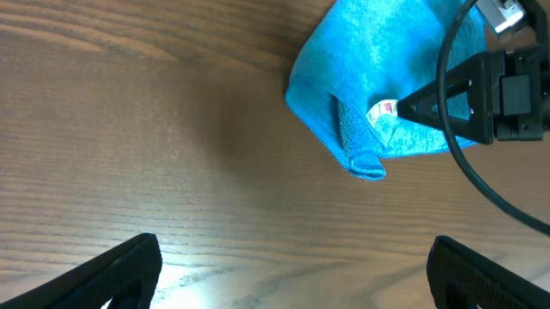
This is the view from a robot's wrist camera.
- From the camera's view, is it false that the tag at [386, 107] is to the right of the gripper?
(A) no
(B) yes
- A
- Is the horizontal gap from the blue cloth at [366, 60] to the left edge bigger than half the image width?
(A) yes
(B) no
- A
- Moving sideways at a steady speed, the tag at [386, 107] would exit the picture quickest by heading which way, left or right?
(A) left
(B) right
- B
